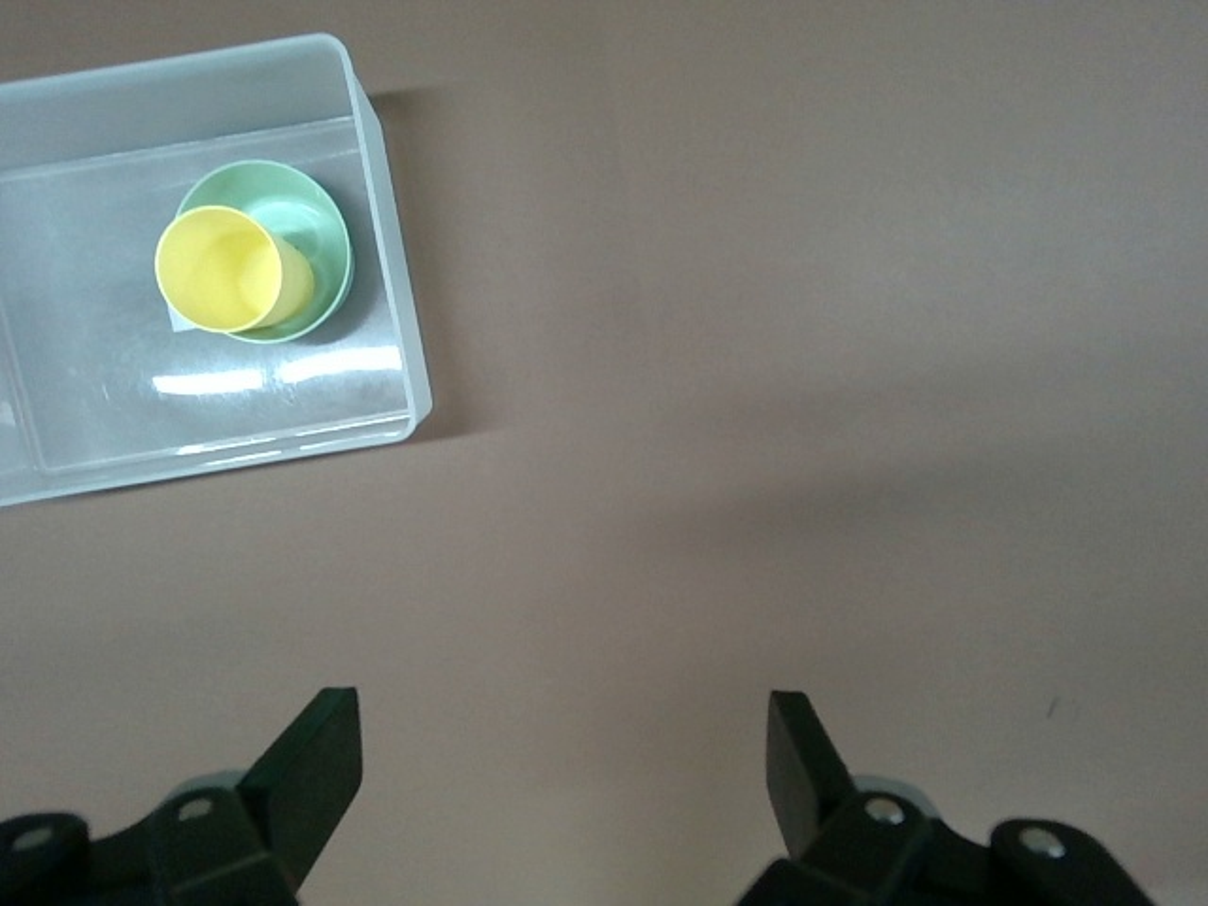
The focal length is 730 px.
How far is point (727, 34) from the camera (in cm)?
52.1
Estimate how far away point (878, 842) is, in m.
0.099
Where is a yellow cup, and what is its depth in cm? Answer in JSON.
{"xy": [233, 278], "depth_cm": 50.4}
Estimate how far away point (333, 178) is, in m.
0.525
